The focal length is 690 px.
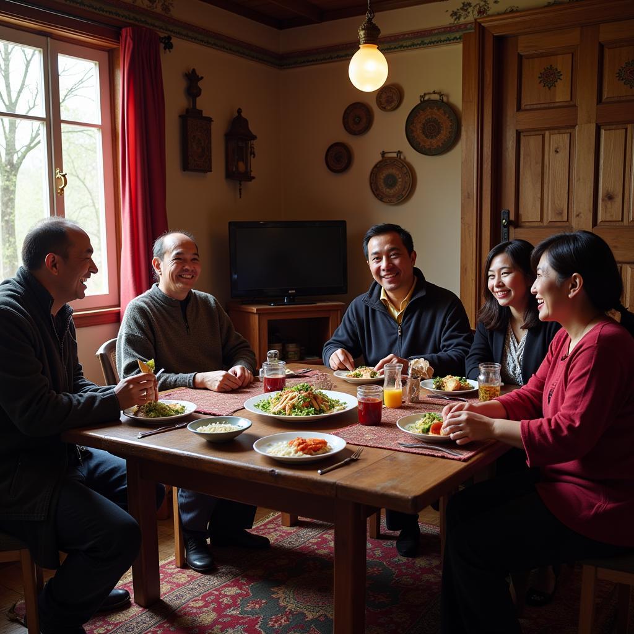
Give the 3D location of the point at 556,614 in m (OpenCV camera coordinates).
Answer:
(0.78, 0.96, 2.23)

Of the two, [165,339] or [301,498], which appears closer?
[301,498]

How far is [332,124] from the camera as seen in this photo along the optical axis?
504cm

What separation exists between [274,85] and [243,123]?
59cm

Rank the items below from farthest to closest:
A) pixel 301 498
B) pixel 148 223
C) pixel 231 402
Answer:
pixel 148 223
pixel 231 402
pixel 301 498

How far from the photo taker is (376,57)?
2.69 meters

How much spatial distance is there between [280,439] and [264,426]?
7.4 inches

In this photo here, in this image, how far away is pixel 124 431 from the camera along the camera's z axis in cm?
194

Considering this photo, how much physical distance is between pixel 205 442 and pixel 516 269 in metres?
1.32

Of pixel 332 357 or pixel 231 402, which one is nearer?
pixel 231 402

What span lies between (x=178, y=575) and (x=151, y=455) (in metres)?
0.95

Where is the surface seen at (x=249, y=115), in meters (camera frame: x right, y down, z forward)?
(-0.49, -1.45, 4.97)

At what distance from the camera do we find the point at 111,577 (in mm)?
1869

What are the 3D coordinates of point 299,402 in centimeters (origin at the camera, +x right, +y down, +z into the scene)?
(-5, 25, 203)

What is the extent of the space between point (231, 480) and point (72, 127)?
270 cm

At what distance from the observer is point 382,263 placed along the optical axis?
9.43 ft

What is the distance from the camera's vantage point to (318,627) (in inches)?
85.6

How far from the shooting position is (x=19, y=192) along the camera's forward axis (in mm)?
3541

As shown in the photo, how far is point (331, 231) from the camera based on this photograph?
189 inches

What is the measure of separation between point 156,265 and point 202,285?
180 cm

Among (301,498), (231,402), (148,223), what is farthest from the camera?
(148,223)

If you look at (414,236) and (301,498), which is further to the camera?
(414,236)

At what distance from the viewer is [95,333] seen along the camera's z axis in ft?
12.7
